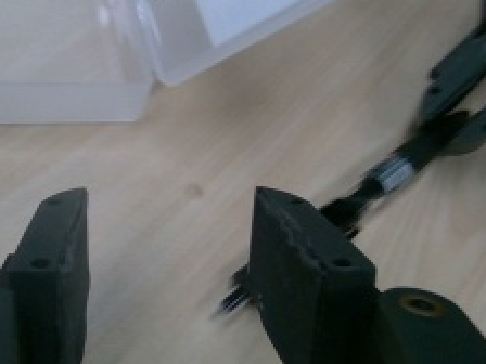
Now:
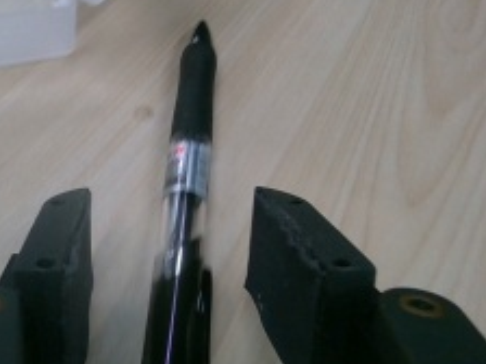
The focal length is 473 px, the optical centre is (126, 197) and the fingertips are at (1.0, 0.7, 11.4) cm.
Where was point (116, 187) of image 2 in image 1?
[161, 258]
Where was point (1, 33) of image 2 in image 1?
[79, 98]
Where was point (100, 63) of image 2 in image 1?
[161, 135]
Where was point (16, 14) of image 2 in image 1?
[97, 85]
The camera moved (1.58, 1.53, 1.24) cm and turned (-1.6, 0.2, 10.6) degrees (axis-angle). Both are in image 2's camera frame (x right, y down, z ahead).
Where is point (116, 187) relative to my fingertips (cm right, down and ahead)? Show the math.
Match in image 1: (161, 258)
Lens distortion: small
Corrected for the turn = (161, 258) rotated by (1.6, -0.2, -10.6) degrees = (169, 237)
Disparity in x = 169 - 116 = 53 px
Pixels from centre = 169 - 126 = 43 px
Depth = (focal length * move right - pixels from centre * move ahead) / disparity = (473 * 1.58 - 43 * 1.24) / 53 = (747.34 - 53.32) / 53 = 694.02 / 53 = 13.1 cm
Right of the camera = (x - centre x) * depth / focal length = (116 - 126) * 13.1 / 473 = -0.3 cm
Down from the camera = (y - centre y) * depth / focal length = (187 - 197) * 13.1 / 473 = -0.3 cm
Offset = (right, down, depth) - fingertips = (-0.3, -0.3, 13.1) - (1.0, 0.7, 11.4) = (-1.3, -1.0, 1.7) cm
Would the fingertips close on that exact spot? no
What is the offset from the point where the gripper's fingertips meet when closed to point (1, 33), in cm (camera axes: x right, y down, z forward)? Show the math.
Match in image 1: (79, 98)
Lens distortion: small
Corrected for the turn = (79, 98) rotated by (1.6, -0.2, -10.6) degrees = (58, 95)
Disparity in y = 95 - 33 = 62 px
Pixels from centre = 95 - 197 = -102 px
Depth = (focal length * move down - pixels from centre * move ahead) / disparity = (473 * 1.53 - (-102) * 1.24) / 62 = (723.69 - (-126.48)) / 62 = 850.17 / 62 = 13.7 cm
Right of the camera = (x - centre x) * depth / focal length = (1 - 126) * 13.7 / 473 = -3.6 cm
Down from the camera = (y - centre y) * depth / focal length = (33 - 197) * 13.7 / 473 = -4.8 cm
Offset = (right, down, depth) - fingertips = (-3.6, -4.8, 13.7) - (1.0, 0.7, 11.4) = (-4.6, -5.5, 2.3) cm
Would the fingertips close on that exact spot? no
